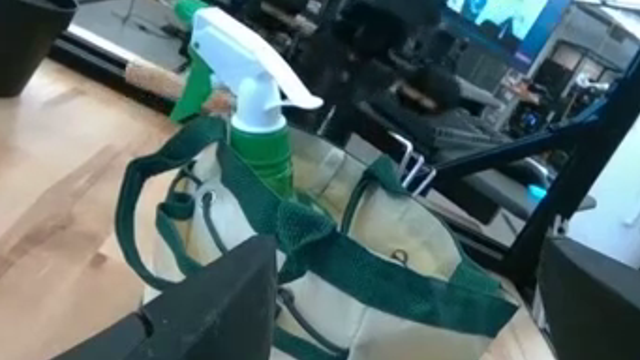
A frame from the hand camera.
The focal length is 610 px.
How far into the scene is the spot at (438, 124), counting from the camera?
94.3 cm
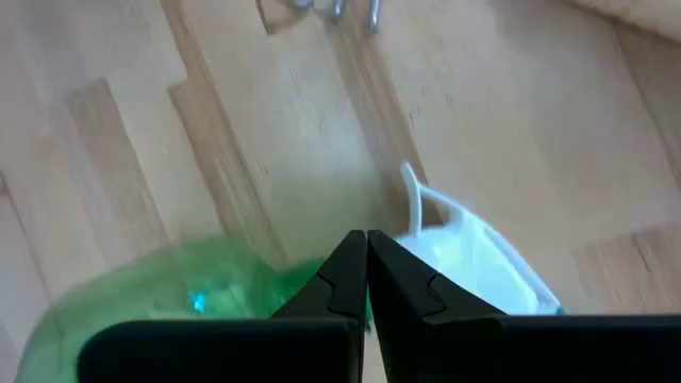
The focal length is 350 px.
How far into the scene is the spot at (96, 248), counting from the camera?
18.9 cm
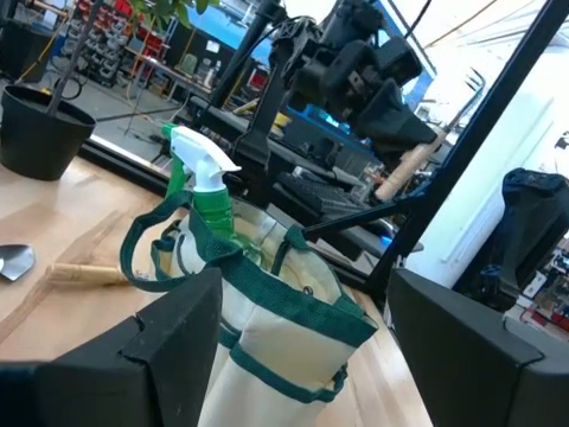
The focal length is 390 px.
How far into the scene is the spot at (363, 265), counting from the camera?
80.9 cm
